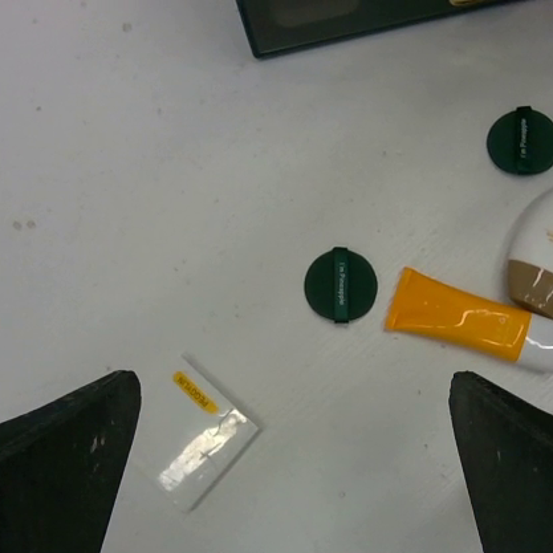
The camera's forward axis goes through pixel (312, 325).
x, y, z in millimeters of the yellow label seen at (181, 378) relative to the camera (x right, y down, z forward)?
(-90, 37, 357)

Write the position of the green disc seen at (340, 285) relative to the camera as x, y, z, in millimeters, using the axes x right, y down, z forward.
(19, -27, 361)

